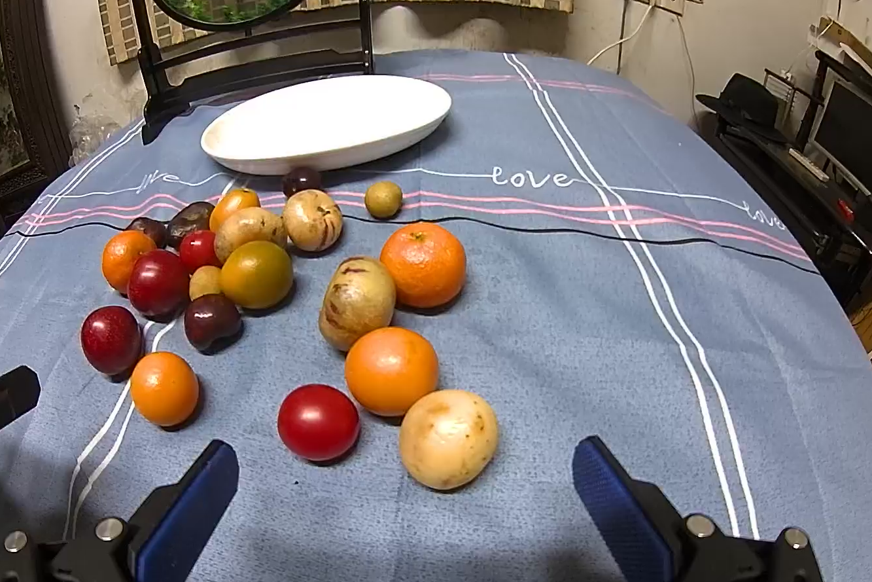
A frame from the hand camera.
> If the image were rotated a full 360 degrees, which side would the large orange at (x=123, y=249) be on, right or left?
left
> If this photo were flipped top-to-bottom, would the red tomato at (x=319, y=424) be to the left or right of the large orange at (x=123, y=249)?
right
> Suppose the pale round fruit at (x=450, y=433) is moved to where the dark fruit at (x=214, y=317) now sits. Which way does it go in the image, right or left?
left
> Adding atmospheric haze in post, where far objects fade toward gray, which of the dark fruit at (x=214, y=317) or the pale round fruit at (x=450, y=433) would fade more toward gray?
the dark fruit
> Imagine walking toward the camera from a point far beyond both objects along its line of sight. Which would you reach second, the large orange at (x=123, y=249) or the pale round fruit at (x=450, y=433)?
the pale round fruit
